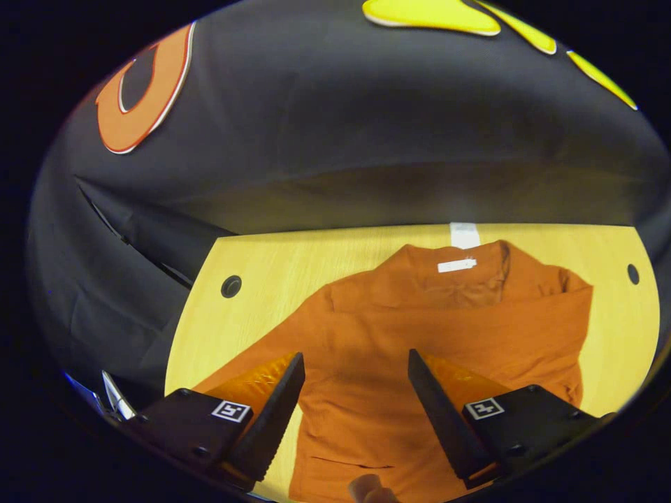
Could you work out the distance between the spot at 305,148 and the spot at 421,205? (in centimetres) Round it. Tell me briefly. Answer: Going straight from the spot at 305,148 to the spot at 421,205 covers 19 cm.
Let me know the depth of the spot at 227,239. (in centimetres) Round it. Tell me briefly. Answer: From the viewpoint of this photo, the spot at 227,239 is 52 cm away.
Depth estimate for the spot at 345,144, please. (in centimetres) Round it. Tell me briefly. Answer: Along the camera's viewing axis, the spot at 345,144 is 22 cm out.
Find out if the spot at 421,205 is farther than 74 cm from the camera Answer: Nope
What's the camera's distance to the spot at 335,346? (in centimetres) Round it. Tell me briefly. Answer: The spot at 335,346 is at a depth of 27 cm.
